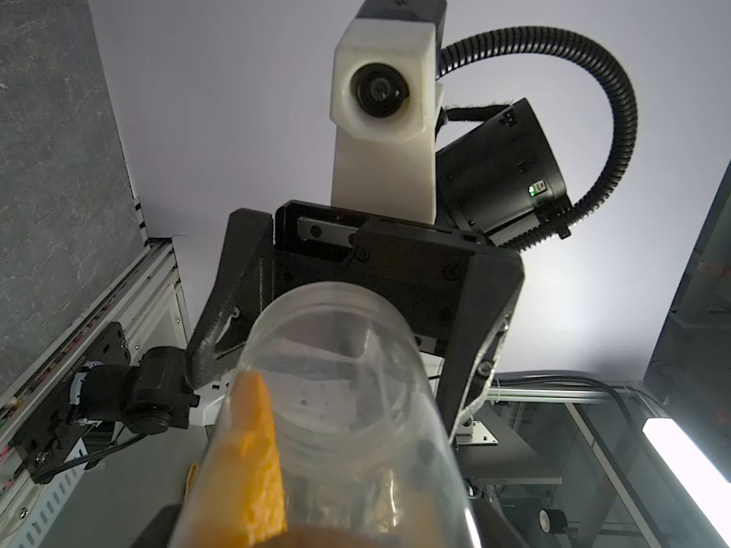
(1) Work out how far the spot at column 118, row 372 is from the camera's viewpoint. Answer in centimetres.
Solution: About 43.3 cm.
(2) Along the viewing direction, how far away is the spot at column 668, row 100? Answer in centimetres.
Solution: About 65.1 cm.
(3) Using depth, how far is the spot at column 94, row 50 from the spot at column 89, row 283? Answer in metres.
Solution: About 0.272 m.
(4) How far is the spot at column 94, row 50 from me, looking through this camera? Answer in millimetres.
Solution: About 480 mm.
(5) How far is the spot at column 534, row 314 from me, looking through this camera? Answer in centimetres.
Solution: About 77.9 cm.
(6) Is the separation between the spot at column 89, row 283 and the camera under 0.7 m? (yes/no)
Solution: Yes.
